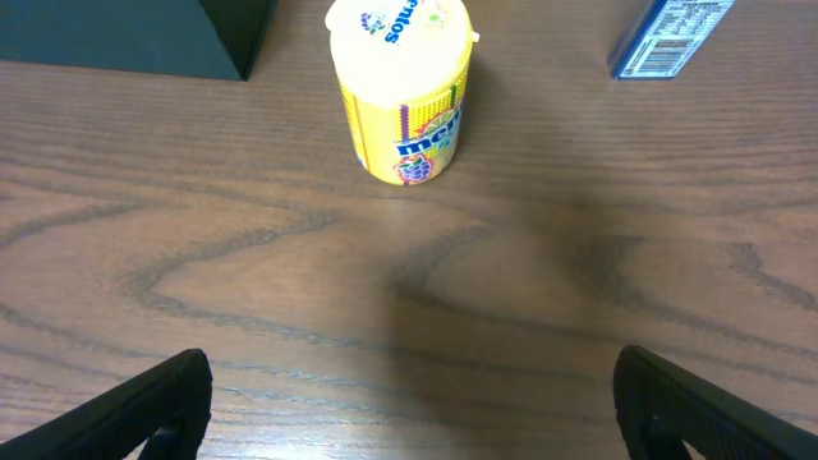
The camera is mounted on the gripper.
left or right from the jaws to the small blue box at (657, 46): right
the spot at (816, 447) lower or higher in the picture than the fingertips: lower
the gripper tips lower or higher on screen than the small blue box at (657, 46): lower
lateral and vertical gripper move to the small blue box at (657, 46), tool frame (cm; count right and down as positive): 13.9, -6.8
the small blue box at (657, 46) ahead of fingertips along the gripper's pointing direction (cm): 17.8
